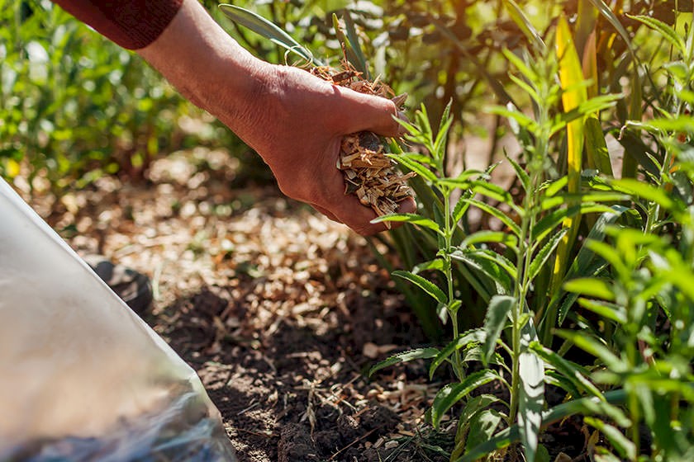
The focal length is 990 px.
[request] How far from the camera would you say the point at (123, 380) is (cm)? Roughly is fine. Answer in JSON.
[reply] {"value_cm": 66}
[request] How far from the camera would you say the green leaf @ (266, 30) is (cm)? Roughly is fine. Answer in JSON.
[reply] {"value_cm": 78}
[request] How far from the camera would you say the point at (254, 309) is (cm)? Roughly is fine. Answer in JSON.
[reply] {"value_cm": 100}
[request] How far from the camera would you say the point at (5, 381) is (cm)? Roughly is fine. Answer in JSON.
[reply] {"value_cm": 63}
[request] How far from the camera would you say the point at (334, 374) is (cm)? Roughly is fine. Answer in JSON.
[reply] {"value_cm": 88}
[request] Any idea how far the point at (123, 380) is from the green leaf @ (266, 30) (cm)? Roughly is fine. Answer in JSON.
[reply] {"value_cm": 30}
